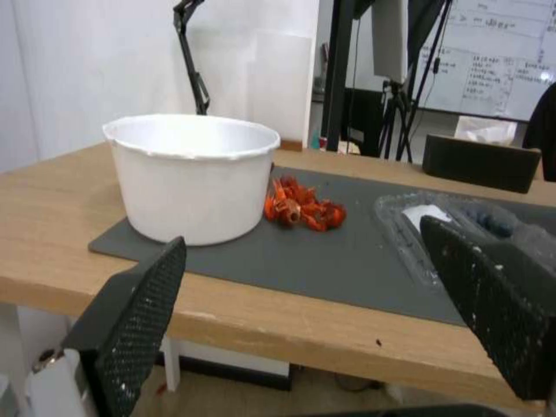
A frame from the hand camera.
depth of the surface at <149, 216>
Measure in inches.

12.5 inches

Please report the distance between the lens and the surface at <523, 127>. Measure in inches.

85.3 inches

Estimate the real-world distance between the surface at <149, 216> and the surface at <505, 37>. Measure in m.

2.658 meters

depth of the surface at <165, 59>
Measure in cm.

81.6 centimeters

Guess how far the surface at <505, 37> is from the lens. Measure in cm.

202.8 centimeters

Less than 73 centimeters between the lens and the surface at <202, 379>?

no

